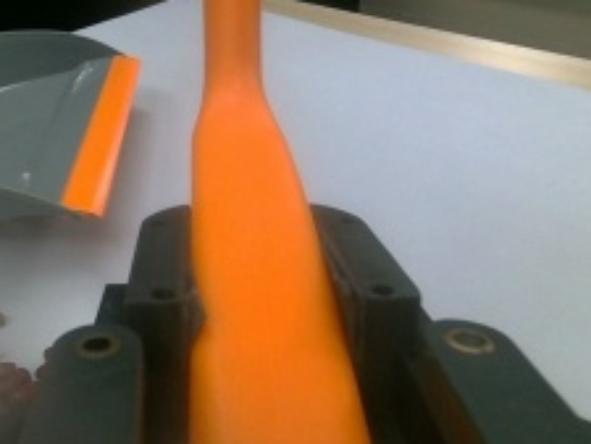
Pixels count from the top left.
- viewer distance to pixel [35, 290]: 22.2 cm
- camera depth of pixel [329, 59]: 42.1 cm
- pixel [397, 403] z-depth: 8.0 cm
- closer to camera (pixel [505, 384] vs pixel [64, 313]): pixel [505, 384]
